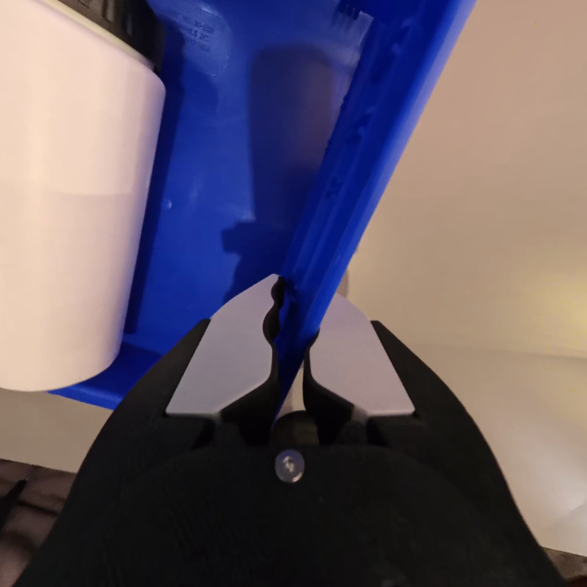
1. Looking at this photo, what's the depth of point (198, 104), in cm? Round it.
roughly 14 centimeters
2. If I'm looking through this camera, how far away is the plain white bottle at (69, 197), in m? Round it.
roughly 0.11 meters
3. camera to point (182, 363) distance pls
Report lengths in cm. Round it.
roughly 8 centimeters
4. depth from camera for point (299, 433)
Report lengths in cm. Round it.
roughly 23 centimeters
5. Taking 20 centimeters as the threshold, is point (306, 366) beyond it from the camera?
no
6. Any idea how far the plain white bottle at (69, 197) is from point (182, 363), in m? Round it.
roughly 0.10 meters
